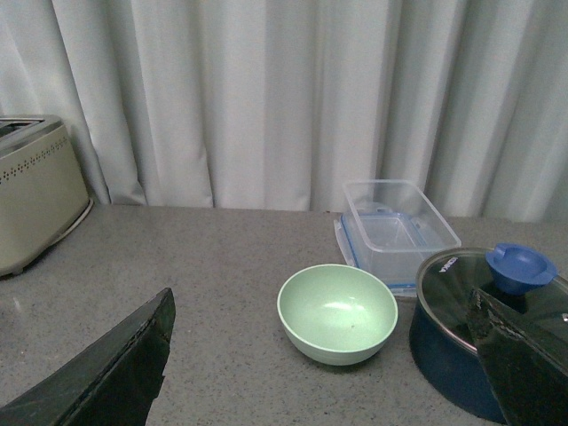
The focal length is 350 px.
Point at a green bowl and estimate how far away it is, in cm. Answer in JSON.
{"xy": [336, 313], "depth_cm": 44.2}
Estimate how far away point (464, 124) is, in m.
0.608
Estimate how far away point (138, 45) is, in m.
0.529
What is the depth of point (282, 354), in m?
0.401
